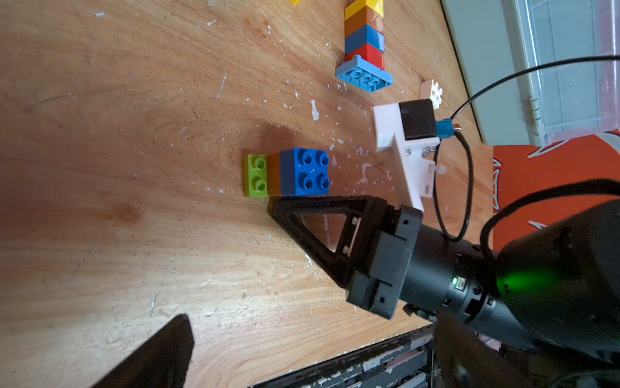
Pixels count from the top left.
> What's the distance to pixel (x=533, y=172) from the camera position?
24.2 inches
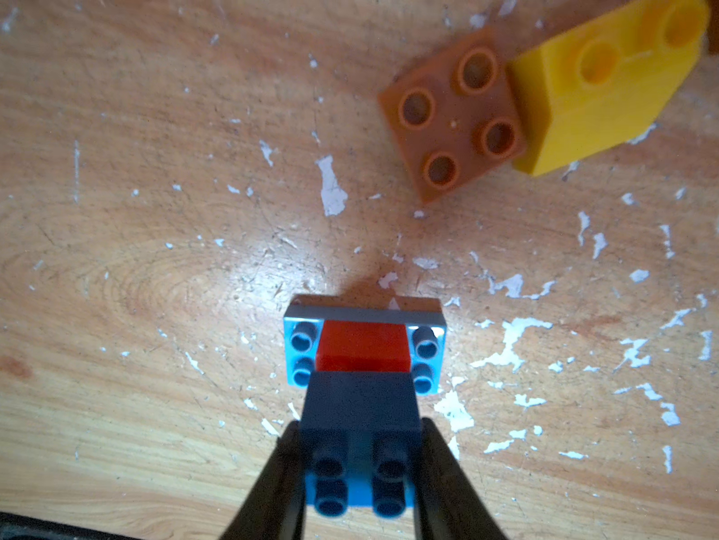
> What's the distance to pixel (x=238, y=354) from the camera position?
5.4 inches
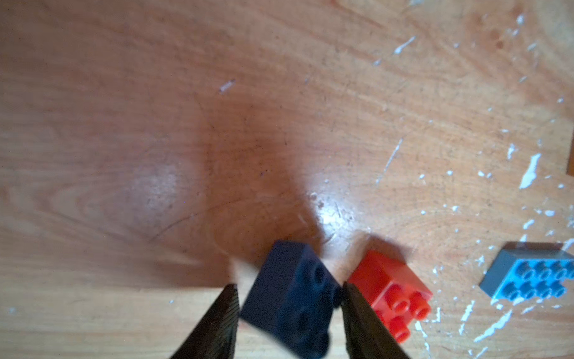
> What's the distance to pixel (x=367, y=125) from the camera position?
3.4 inches
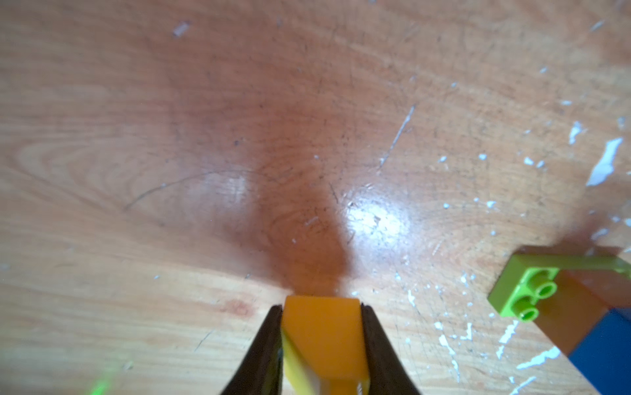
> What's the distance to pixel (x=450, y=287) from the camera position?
4.6 inches
